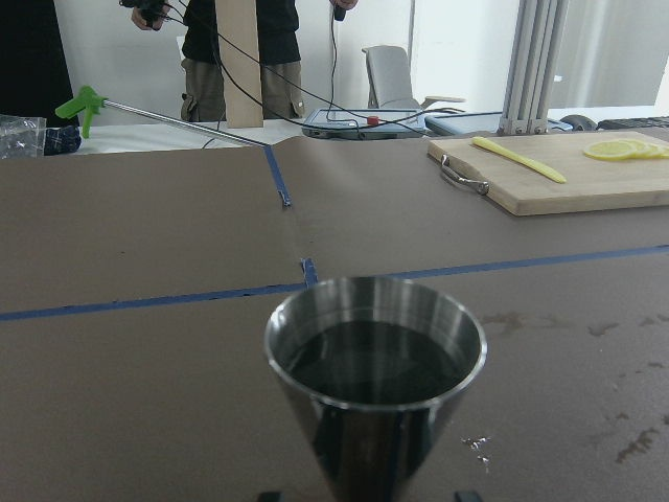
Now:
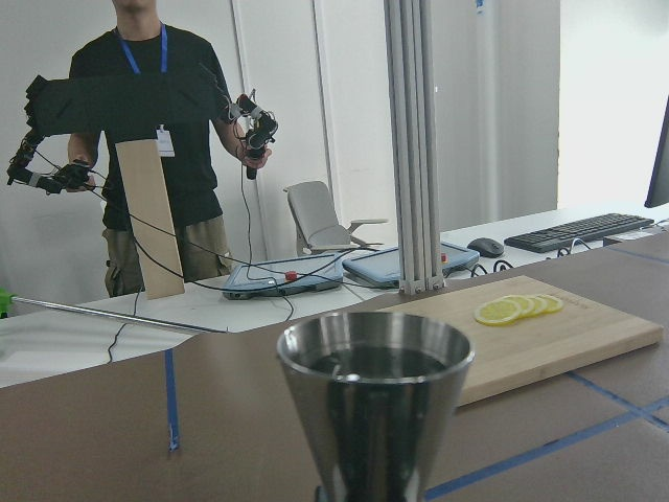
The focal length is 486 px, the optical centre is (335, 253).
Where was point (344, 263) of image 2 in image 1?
[426, 119]
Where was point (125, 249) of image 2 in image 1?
[203, 83]
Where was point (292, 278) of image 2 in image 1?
[373, 123]
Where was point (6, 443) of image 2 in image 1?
[129, 187]
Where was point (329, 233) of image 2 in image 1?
[403, 105]
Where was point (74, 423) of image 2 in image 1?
[188, 181]
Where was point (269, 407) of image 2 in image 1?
[373, 192]
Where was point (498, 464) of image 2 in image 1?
[607, 252]
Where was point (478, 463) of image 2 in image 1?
[587, 249]
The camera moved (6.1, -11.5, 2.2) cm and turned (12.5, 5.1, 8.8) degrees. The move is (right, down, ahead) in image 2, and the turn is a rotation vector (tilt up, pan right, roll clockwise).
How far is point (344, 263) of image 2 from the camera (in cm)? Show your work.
In image 1: (426, 119)
Lens distortion: small
Corrected for the turn = (426, 119) rotated by (-12.5, -5.1, -8.8) degrees = (367, 220)
Parallax in y = 220 - 263 = -43 px
Pixels from centre = 220 - 253 = -33 px
Depth = (focal length * move down - pixels from centre * move ahead) / parallax = (486 * (-11.5) - (-33) * 2.2) / (-43) = (-5589 - (-72.6)) / (-43) = -5516.4 / (-43) = 128.3 cm
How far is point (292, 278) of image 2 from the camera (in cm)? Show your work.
In image 1: (373, 123)
Lens distortion: small
Corrected for the turn = (373, 123) rotated by (-12.5, -5.1, -8.8) degrees = (317, 231)
Parallax in y = 231 - 278 = -47 px
Pixels from centre = 231 - 253 = -22 px
Depth = (focal length * move down - pixels from centre * move ahead) / parallax = (486 * (-11.5) - (-22) * 2.2) / (-47) = (-5589 - (-48.4)) / (-47) = -5540.6 / (-47) = 117.9 cm
